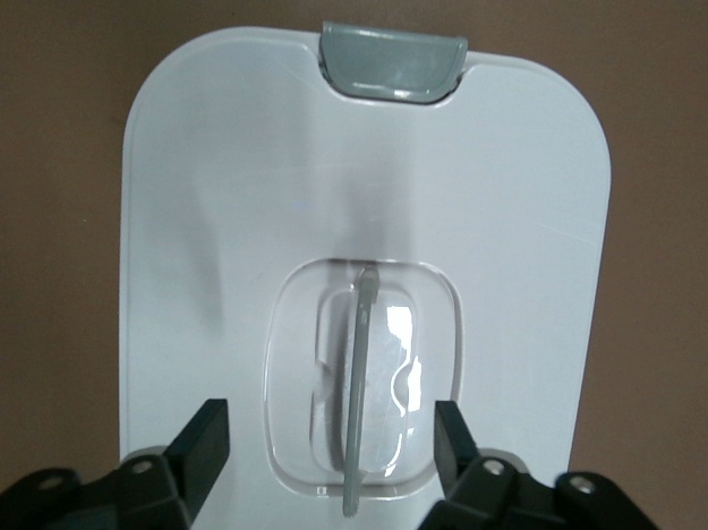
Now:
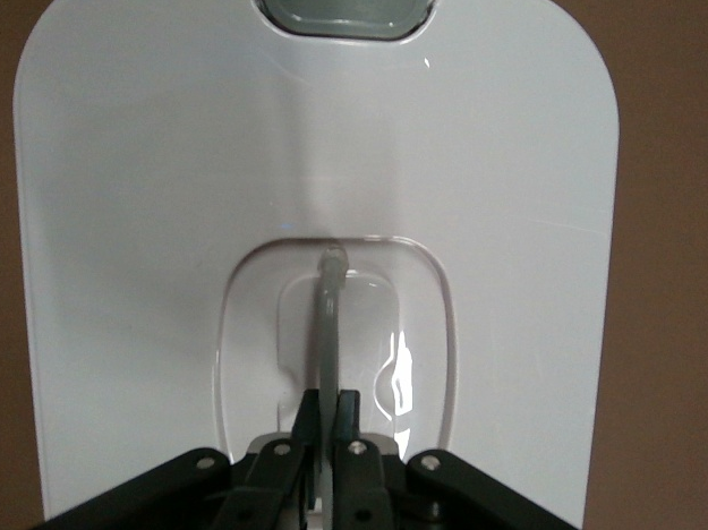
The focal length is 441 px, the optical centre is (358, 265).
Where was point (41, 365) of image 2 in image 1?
[129, 351]
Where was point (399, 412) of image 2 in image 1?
[411, 409]
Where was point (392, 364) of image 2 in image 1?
[408, 366]
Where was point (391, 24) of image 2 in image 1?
[428, 91]
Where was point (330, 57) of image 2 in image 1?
[375, 115]
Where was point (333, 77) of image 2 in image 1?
[377, 131]
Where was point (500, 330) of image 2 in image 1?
[502, 342]
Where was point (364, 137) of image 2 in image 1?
[398, 180]
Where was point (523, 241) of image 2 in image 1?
[526, 270]
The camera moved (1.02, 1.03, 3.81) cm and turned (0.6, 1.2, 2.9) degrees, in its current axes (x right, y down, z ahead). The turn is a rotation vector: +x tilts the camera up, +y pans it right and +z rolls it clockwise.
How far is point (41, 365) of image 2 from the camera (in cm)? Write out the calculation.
In image 1: (129, 351)
Lens distortion: small
Corrected for the turn = (129, 351) rotated by (-0.6, -1.2, -2.9) degrees = (121, 369)
Disparity in x = 121 - 41 = 80 px
Pixels from centre = 121 - 358 = -237 px
Depth = (focal length × move right - pixels from centre × move ahead) / disparity = (441 × 1.02 - (-237) × 3.81) / 80 = (449.82 - (-902.97)) / 80 = 1352.79 / 80 = 16.9 cm
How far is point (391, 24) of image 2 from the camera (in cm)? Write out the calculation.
In image 1: (428, 91)
Lens distortion: small
Corrected for the turn = (428, 91) rotated by (-0.6, -1.2, -2.9) degrees = (410, 94)
Disparity in y = 94 - 24 = 70 px
Pixels from centre = 94 - 265 = -171 px
Depth = (focal length × move down - pixels from centre × move ahead) / disparity = (441 × 1.03 - (-171) × 3.81) / 70 = (454.23 - (-651.51)) / 70 = 1105.74 / 70 = 15.8 cm
